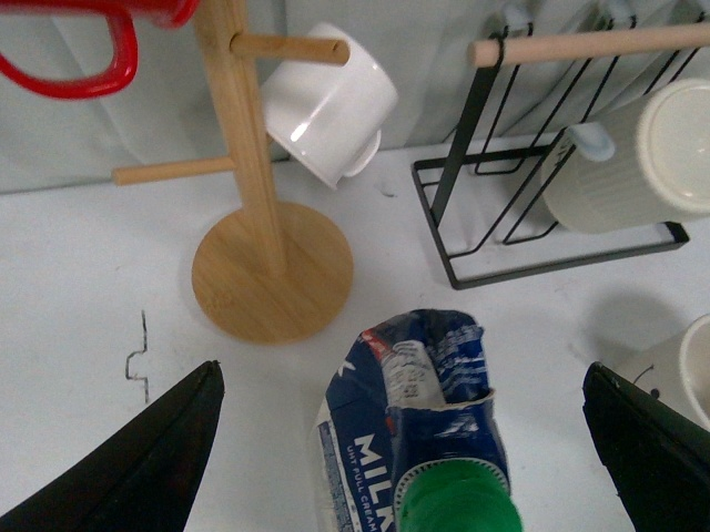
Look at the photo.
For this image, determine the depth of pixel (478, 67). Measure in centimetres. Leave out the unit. 25.0
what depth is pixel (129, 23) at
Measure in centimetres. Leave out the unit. 13.5
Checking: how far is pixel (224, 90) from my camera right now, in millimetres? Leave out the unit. 188
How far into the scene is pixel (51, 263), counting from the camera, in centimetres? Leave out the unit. 35.5
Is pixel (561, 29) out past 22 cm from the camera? yes
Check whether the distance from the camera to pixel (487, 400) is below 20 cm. yes
